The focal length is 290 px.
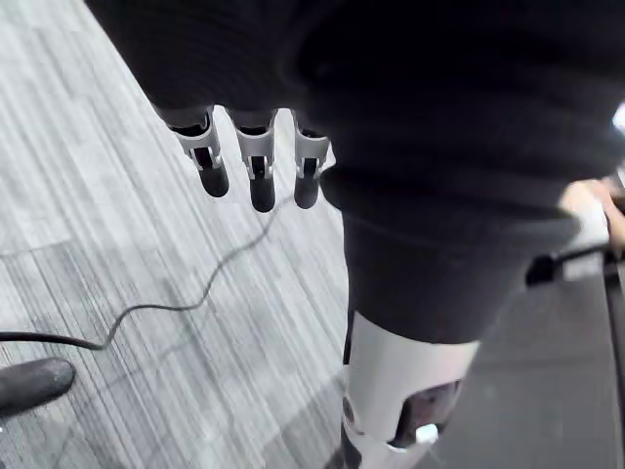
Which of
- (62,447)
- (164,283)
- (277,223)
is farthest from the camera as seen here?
(277,223)

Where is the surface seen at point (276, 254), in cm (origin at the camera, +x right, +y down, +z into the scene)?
(-12.5, 2.9, 86.0)

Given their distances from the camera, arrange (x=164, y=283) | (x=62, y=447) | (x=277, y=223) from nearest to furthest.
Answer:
(x=62, y=447) < (x=164, y=283) < (x=277, y=223)

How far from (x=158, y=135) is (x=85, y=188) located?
0.222 meters

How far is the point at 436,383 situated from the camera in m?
0.061

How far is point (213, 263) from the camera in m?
0.723

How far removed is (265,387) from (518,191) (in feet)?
2.517

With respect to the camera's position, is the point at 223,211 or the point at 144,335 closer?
the point at 144,335

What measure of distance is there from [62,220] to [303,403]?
662 mm

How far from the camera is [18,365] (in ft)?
1.443

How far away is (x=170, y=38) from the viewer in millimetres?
59

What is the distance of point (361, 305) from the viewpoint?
0.064 m

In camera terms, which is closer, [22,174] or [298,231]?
[22,174]

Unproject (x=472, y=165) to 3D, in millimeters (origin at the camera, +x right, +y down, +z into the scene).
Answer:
(24, -13, 47)

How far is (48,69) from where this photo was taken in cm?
61.6

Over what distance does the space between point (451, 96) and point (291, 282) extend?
0.837m

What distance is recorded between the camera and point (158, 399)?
0.557 m

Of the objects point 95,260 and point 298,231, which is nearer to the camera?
point 95,260

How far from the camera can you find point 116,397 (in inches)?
20.39

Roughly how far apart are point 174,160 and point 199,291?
333 millimetres

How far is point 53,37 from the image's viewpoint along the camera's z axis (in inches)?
25.26

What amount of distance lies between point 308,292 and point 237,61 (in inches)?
33.69

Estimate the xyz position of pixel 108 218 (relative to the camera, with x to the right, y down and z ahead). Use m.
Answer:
(-0.425, -0.053, 0.598)
